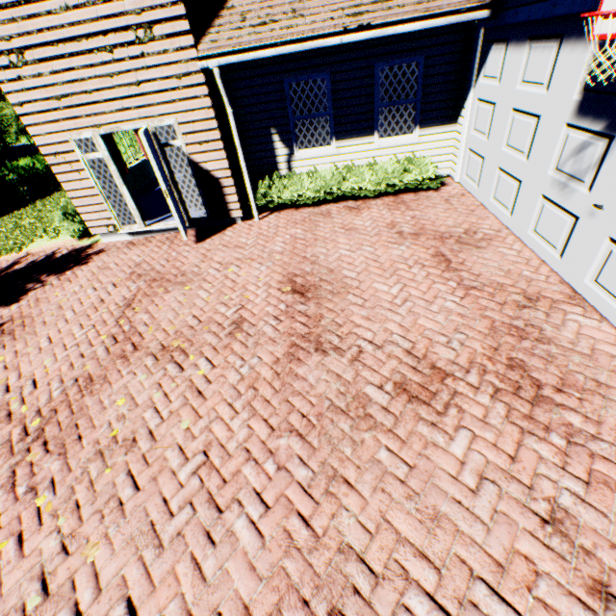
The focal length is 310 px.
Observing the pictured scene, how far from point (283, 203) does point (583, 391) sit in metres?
7.18

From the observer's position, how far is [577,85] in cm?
379

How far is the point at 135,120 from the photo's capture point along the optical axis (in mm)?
6488

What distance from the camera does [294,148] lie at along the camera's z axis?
7730mm

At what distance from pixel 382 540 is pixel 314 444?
0.98m

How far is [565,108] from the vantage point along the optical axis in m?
4.02

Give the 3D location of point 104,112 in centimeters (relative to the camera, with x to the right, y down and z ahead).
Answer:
(-423, -407, 641)

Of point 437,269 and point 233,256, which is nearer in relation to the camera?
point 437,269

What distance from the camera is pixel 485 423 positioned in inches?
119

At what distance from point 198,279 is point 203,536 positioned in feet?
14.5

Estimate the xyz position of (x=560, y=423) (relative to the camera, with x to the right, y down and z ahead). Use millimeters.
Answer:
(2389, 1087, 2912)

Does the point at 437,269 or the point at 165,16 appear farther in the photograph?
the point at 165,16

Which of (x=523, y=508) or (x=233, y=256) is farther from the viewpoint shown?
(x=233, y=256)

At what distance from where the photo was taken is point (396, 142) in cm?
762

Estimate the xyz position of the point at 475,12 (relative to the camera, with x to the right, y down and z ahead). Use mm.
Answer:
(2874, -5064, 5270)

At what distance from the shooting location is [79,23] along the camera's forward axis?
554 centimetres

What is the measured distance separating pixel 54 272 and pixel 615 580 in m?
10.3

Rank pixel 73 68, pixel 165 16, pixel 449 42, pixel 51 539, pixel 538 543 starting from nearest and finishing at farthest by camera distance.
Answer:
pixel 538 543 < pixel 51 539 < pixel 165 16 < pixel 73 68 < pixel 449 42

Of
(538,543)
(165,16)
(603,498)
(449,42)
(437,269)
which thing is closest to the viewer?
(538,543)

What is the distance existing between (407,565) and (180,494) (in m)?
2.07

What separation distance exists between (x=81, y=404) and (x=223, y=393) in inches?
76.2

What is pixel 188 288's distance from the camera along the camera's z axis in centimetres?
584

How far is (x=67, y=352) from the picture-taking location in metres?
4.93
